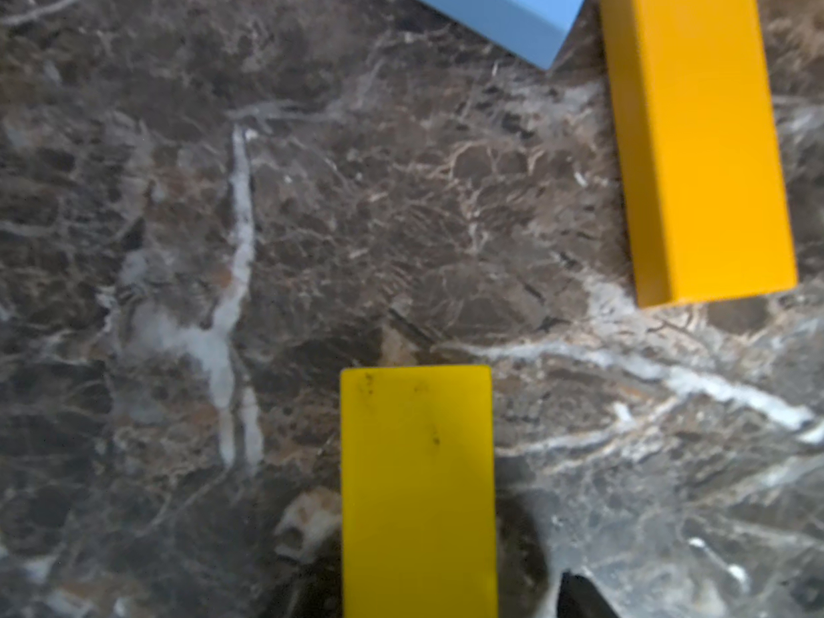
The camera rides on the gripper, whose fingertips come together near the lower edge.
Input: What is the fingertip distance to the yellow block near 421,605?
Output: My estimate: 0.008m.
